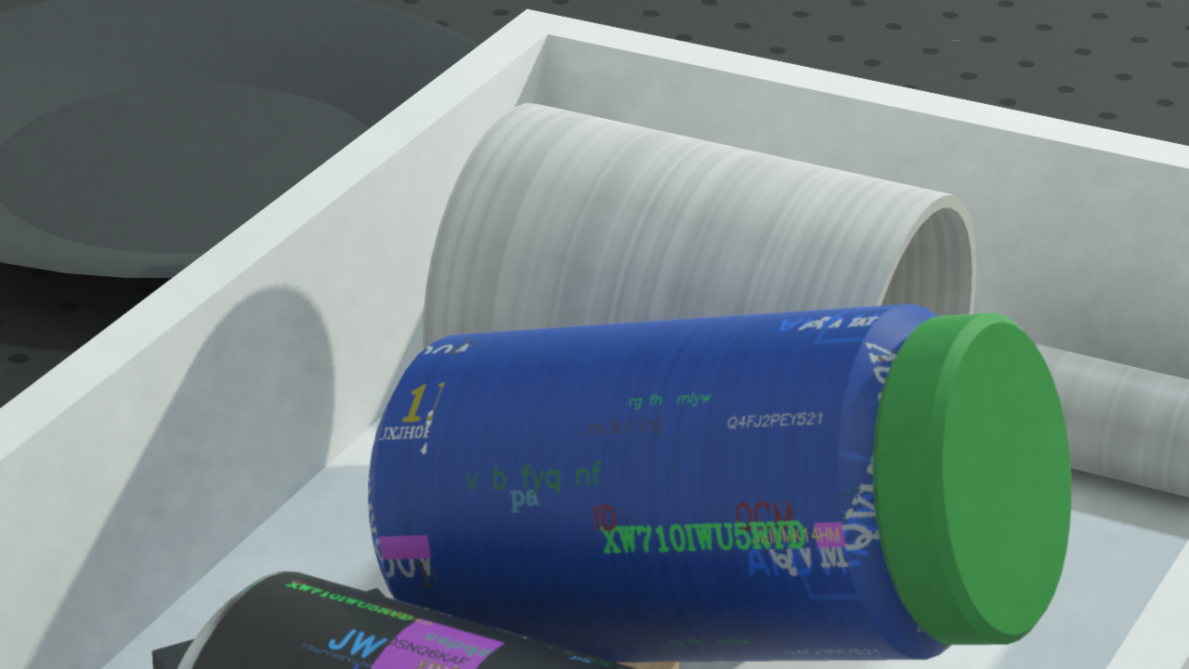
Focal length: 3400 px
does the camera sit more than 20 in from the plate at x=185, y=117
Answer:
yes
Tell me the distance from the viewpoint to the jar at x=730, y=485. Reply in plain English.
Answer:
26.3 in.
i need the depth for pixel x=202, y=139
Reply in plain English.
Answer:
Depth: 40.5 in.
